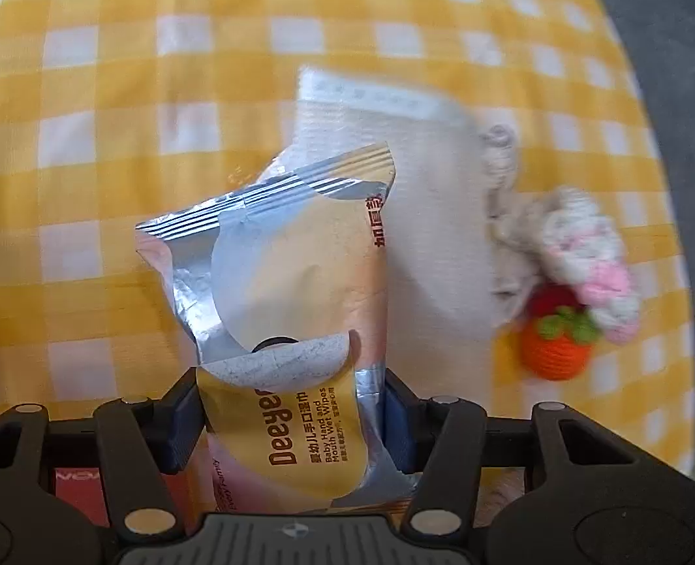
Q1. Distance of the spot at (550,226) from camera < 0.11 m?
a: No
b: Yes
A1. a: No

Q2. Of the spot at (260,88) and the spot at (271,412), which one is farther from the camera?
a: the spot at (260,88)
b: the spot at (271,412)
A2. a: the spot at (260,88)

Q3. Which is farther away in this picture, the spot at (165,78) or the spot at (230,250)?
a: the spot at (230,250)
b: the spot at (165,78)
A3. b: the spot at (165,78)

Q4. Can you measure the spot at (230,250) to the spot at (165,78)?
a: 0.212 m
b: 0.144 m
A4. b: 0.144 m

Q5. So how far away from us is the spot at (139,292) in this picture?
a: 0.201 m
b: 0.885 m
c: 1.855 m
d: 0.422 m
A5. a: 0.201 m

Q6. What's the z-distance of the spot at (81,297) from the camera?
a: 0.192 m
b: 0.078 m
c: 0.050 m
d: 0.122 m
A6. a: 0.192 m

